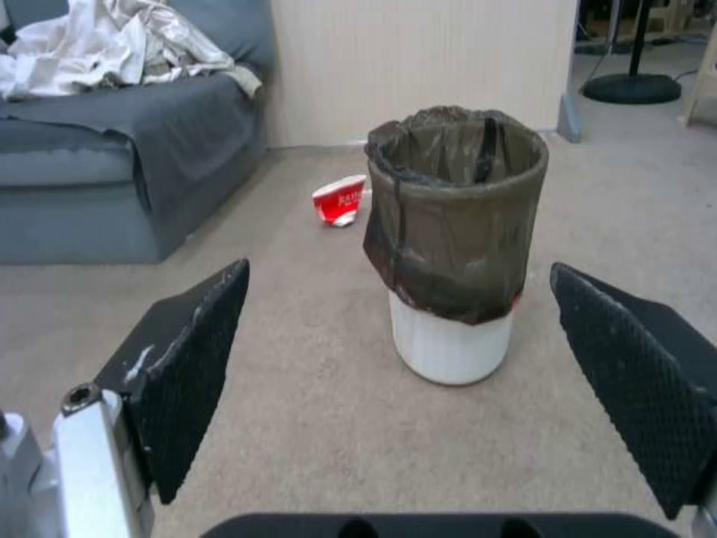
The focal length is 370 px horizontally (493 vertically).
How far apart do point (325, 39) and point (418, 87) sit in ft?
1.25

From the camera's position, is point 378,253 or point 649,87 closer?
point 378,253

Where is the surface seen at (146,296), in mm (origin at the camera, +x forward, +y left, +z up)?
(777, 457, -36)

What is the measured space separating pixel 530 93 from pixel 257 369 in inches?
51.04

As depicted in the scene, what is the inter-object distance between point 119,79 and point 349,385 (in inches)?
38.57

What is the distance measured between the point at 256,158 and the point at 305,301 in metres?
0.79

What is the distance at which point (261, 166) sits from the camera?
1.39 meters

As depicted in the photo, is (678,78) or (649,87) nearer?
(649,87)

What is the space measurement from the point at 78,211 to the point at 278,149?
0.79m

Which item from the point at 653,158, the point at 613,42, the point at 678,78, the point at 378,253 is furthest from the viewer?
the point at 613,42

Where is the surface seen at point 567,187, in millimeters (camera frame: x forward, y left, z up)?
(1041, -586, 182)

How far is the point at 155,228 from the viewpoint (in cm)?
86.0

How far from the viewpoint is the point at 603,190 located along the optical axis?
3.301 feet

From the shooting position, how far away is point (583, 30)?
336.8 cm

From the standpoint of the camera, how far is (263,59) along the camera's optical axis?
1343 mm

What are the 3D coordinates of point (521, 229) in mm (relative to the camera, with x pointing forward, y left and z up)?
(464, -203, 41)

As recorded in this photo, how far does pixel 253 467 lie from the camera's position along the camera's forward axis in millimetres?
460

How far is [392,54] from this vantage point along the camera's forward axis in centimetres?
137.8

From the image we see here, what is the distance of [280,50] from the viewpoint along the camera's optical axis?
55.25 inches

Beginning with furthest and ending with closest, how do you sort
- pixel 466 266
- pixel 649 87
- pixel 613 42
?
pixel 613 42
pixel 649 87
pixel 466 266

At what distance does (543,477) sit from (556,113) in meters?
1.29

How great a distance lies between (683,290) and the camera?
658 millimetres

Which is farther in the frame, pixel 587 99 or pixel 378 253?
pixel 587 99
